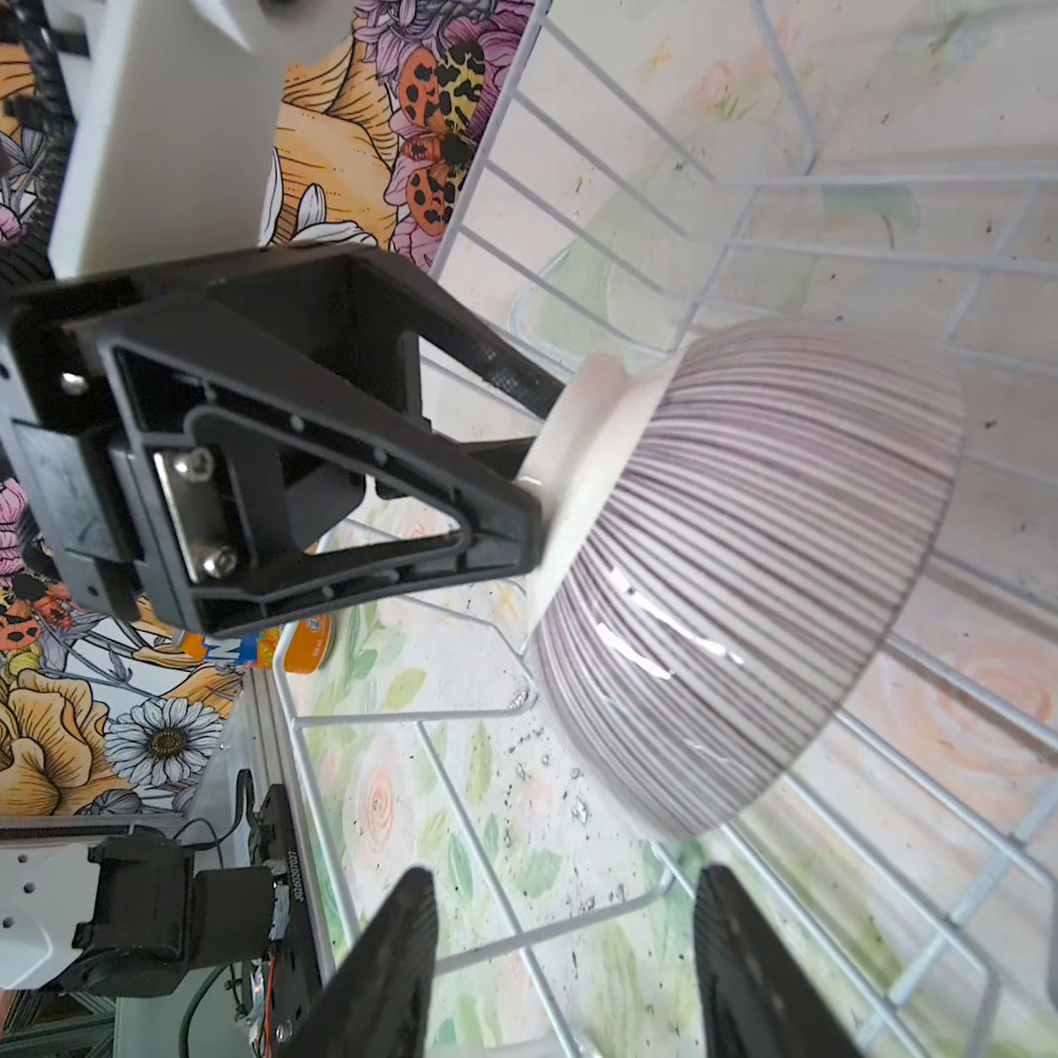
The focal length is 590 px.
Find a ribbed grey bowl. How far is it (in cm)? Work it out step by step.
Pixel: (718, 619)
Opposite edges: (619, 801), (873, 333)
Apparent size = sqrt((873 - 619)^2 + (801 - 333)^2) = 532 px
Actual size: about 8.7 cm
Depth = focal length * actual size / apparent size = 590 * 8.7 / 532 = 9.6 cm
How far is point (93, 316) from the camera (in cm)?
11.7
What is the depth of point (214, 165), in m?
0.13
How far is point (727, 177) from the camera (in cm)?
29.5
